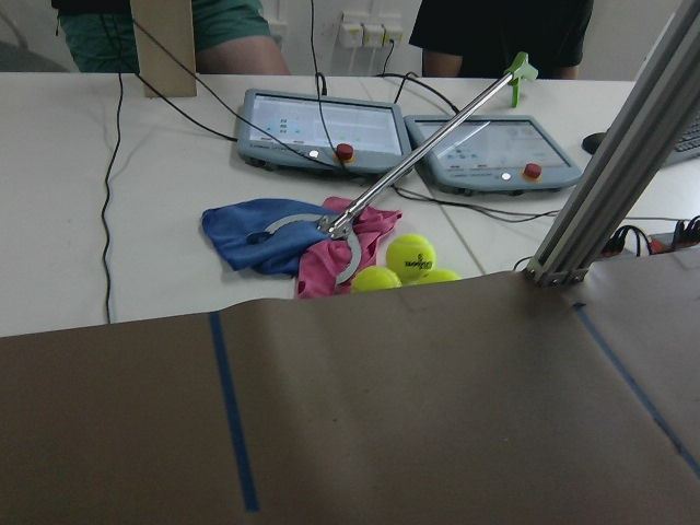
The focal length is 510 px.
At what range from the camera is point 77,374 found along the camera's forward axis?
0.43 m

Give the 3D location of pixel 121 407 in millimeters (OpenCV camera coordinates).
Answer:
(-188, 117, 418)

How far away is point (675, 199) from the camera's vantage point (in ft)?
3.22

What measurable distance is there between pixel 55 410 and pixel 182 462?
113 mm

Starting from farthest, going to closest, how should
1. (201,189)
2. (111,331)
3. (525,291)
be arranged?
(201,189), (525,291), (111,331)

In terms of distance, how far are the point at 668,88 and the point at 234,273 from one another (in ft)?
1.69

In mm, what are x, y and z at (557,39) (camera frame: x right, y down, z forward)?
(534, -583, 1312)

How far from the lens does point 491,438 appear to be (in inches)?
17.80

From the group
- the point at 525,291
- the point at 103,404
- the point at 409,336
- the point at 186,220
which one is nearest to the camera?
the point at 103,404

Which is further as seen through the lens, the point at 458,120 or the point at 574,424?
the point at 458,120

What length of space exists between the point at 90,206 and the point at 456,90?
827mm

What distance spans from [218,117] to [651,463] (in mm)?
828

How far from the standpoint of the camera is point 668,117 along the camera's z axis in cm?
44.3

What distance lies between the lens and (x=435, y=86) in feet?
3.84

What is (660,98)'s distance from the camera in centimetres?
42.5

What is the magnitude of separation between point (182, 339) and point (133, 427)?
0.09 meters

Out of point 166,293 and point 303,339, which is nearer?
point 303,339

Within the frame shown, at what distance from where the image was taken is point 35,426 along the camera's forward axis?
396mm

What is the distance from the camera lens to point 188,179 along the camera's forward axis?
79.6 cm

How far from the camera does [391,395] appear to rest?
1.529 feet

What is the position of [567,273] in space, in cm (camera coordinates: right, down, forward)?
(25.2, 1.0, 59.3)

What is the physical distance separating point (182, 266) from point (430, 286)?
12.86 inches

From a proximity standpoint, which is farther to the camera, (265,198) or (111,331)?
(265,198)
